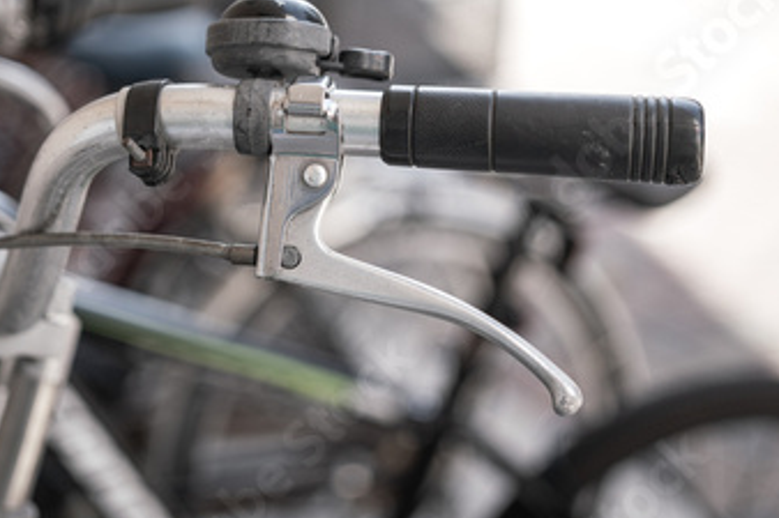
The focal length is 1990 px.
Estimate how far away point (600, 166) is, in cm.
66.3
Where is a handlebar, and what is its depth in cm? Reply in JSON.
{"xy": [360, 134], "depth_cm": 68.8}
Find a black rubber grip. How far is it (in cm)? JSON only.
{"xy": [545, 134], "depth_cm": 66.4}
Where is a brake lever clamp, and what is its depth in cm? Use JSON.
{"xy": [342, 272], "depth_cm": 69.3}
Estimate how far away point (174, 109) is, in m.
0.71
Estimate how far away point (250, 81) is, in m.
0.69
